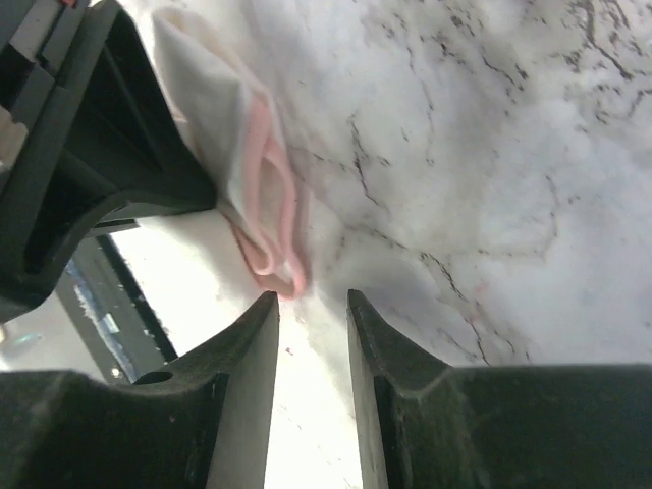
[request] how far apart the surface at x=237, y=93 and the surface at x=555, y=153
(Unit: cm)
[reply] Roughly 10.1 cm in a straight line.
[request] how far apart the surface at x=125, y=271 and the surface at x=40, y=226
(Unit: cm)
[reply] Roughly 22.9 cm in a straight line.
[request] how far apart the surface at x=478, y=165 and the surface at x=139, y=156
(Unit: cm)
[reply] Roughly 10.5 cm in a straight line.
[request] Hey, which is nearer the camera, the surface at x=125, y=271 or the surface at x=281, y=355?
[reply] I'd say the surface at x=281, y=355.
[request] Work out how much farther the surface at x=237, y=93 lies from the camera than the surface at x=40, y=226 does. (Unit: cm)
[reply] Something like 6.0 cm.
[request] i need the depth for the surface at x=478, y=165
(Unit: cm)
[reply] I'd estimate 11.1 cm.
[request] How far away from the viewer does the surface at x=555, y=153 sit in cm?
[reply] It's 9.9 cm away.
